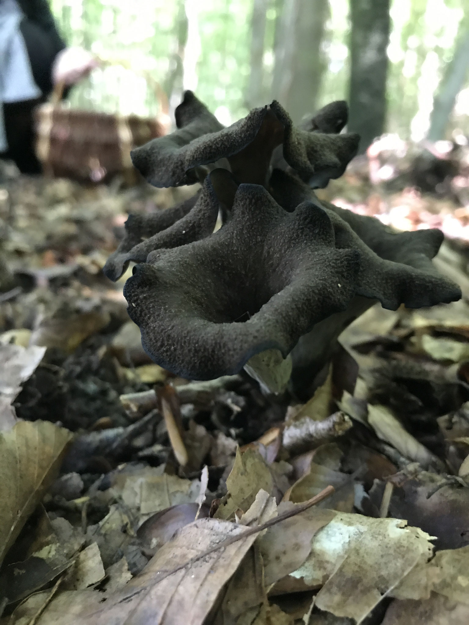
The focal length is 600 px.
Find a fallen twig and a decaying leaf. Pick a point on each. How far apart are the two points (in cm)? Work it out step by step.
Fallen twig: at (235, 539), depth ≈ 13.1 cm
Decaying leaf: at (289, 542), depth ≈ 13.6 cm
Gap in the image plane ≈ 1.3 cm
Depth gap = 13.6 - 13.1 = 0.5 cm
Straight-line distance = √(gap in the image plane² + depth gap²) = √(1.3² + 0.5²) = 1.4 cm
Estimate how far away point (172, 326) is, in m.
0.133
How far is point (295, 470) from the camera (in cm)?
16.6
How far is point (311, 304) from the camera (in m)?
0.133
